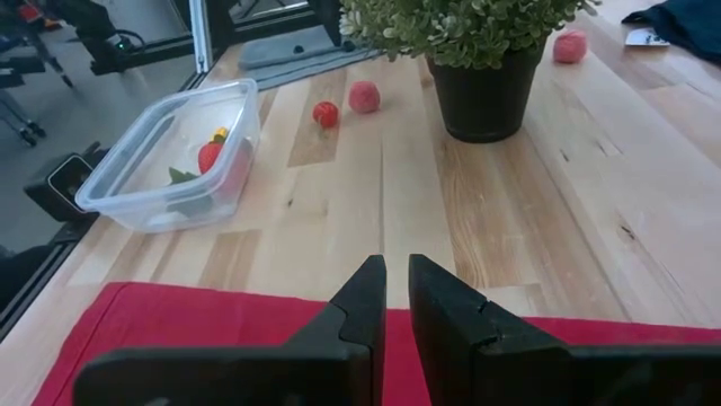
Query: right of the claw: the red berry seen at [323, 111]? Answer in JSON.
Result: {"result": false}
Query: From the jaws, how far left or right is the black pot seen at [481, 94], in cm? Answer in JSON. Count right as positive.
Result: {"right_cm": 7.6}
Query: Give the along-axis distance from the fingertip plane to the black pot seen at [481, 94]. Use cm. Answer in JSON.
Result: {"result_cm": 17.9}
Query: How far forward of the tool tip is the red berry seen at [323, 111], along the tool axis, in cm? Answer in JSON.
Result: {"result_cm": 28.0}
